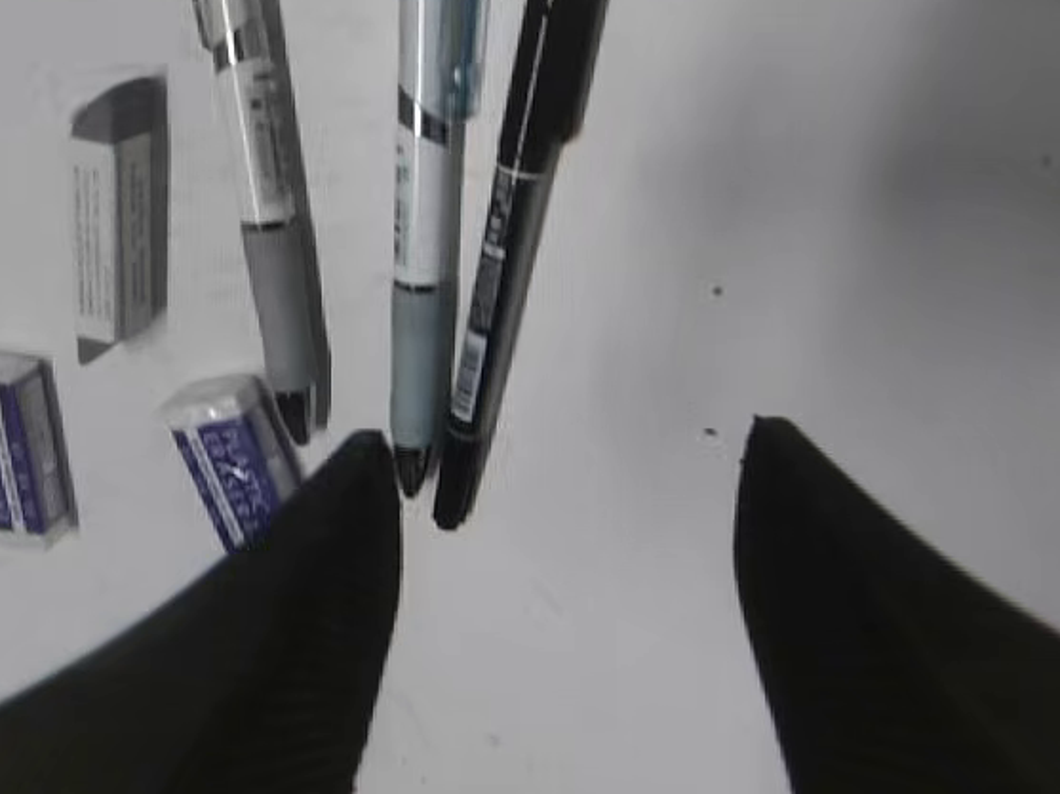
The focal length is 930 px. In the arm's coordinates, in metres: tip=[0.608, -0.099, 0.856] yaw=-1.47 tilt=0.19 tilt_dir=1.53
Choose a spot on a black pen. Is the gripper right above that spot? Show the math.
Black pen: at (528, 187)
Going straight down, the gripper lands at: (636, 271)
Offset right in the picture ≈ -0.022 m
Offset up in the picture ≈ 0.019 m
Picture right, in the arm's axes = (cos(yaw), sin(yaw)) = (cos(-1.47), sin(-1.47)) = (0.101, -0.995)
Picture up, in the arm's axes = (-sin(yaw), cos(yaw)) = (0.995, 0.101)
Move = offset right × picture right + offset up × picture up = -0.022 × (0.101, -0.995) + 0.019 × (0.995, 0.101) = (0.017, 0.024) m
Goal = tip + move = (0.608, -0.099) + (0.017, 0.024) = (0.625, -0.075) m
Length of the move = √(0.017² + 0.024²) = 0.029 m
Lined up (within 0.02 m)? 0.029 ≥ 0.02, so no
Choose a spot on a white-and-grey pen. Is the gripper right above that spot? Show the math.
White-and-grey pen: at (261, 147)
Going straight down, the gripper lands at: (636, 271)
Offset right in the picture ≈ -0.076 m
Offset up in the picture ≈ 0.026 m
Picture right, in the arm's axes = (cos(yaw), sin(yaw)) = (cos(-1.47), sin(-1.47)) = (0.101, -0.995)
Picture up, in the arm's axes = (-sin(yaw), cos(yaw)) = (0.995, 0.101)
Move = offset right × picture right + offset up × picture up = -0.076 × (0.101, -0.995) + 0.026 × (0.995, 0.101) = (0.018, 0.078) m
Goal = tip + move = (0.608, -0.099) + (0.018, 0.078) = (0.626, -0.021) m
Length of the move = √(0.018² + 0.078²) = 0.080 m
Lined up (within 0.02 m)? 0.080 ≥ 0.02, so no
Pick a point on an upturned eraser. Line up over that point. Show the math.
Upturned eraser: at (124, 214)
Going straight down, the gripper lands at: (636, 271)
Offset right in the picture ≈ -0.105 m
Offset up in the picture ≈ 0.012 m
Picture right, in the arm's axes = (cos(yaw), sin(yaw)) = (cos(-1.47), sin(-1.47)) = (0.101, -0.995)
Picture up, in the arm's axes = (-sin(yaw), cos(yaw)) = (0.995, 0.101)
Move = offset right × picture right + offset up × picture up = -0.105 × (0.101, -0.995) + 0.012 × (0.995, 0.101) = (0.001, 0.106) m
Goal = tip + move = (0.608, -0.099) + (0.001, 0.106) = (0.609, 0.007) m
Length of the move = √(0.001² + 0.106²) = 0.106 m
Lined up already (within 0.02 m)? 0.106 ≥ 0.02, so no
